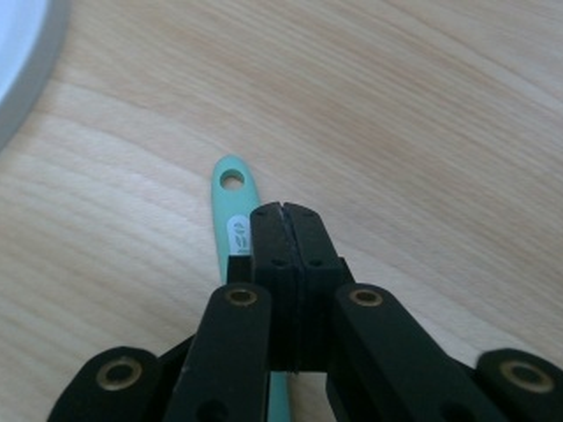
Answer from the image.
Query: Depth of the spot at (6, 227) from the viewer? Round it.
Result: roughly 12 cm
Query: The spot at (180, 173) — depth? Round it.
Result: roughly 13 cm
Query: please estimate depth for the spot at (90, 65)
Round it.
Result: roughly 14 cm
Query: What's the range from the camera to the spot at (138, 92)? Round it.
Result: roughly 13 cm
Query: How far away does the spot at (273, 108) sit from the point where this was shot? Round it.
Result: roughly 13 cm
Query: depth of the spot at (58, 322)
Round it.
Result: roughly 11 cm
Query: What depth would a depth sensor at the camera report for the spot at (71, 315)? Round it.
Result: roughly 11 cm
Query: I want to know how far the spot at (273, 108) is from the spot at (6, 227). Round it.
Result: roughly 10 cm
